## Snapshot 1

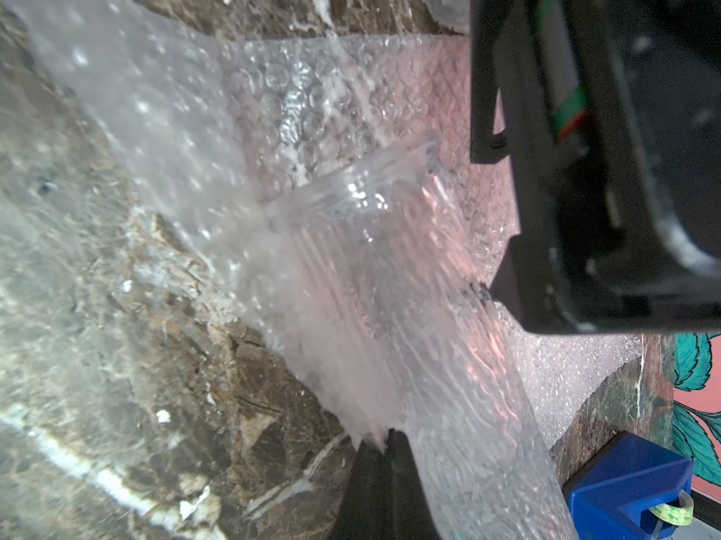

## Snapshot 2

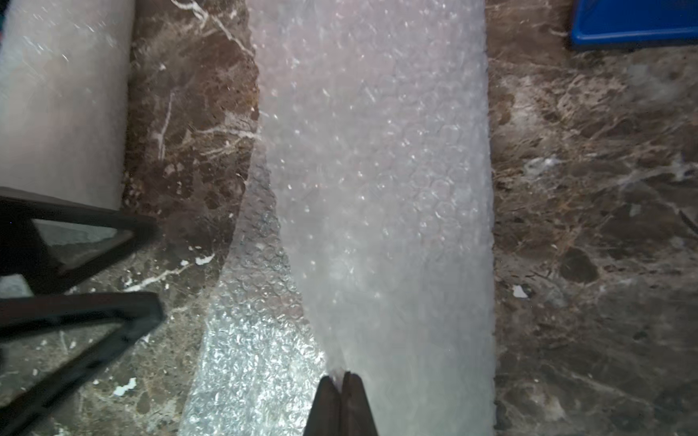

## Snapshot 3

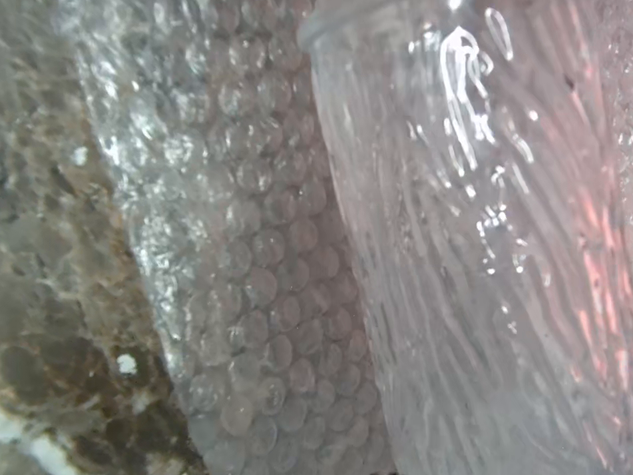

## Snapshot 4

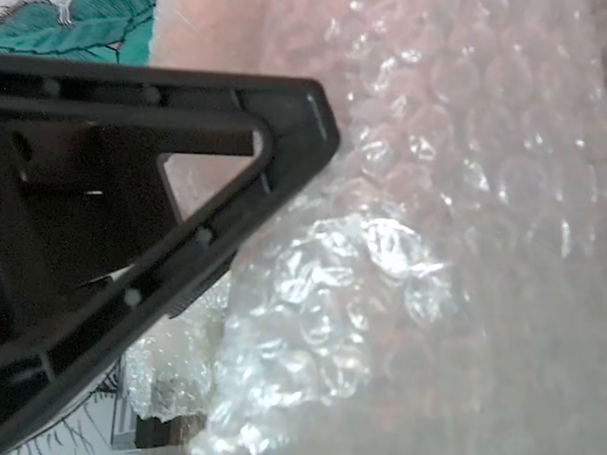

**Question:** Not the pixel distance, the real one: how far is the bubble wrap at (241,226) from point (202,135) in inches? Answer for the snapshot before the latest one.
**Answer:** 1.0

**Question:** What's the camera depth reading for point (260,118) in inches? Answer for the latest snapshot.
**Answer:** 3.9

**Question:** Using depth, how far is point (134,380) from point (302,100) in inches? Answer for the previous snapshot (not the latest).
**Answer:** 3.3

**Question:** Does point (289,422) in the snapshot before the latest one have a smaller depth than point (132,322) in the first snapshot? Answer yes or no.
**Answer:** no

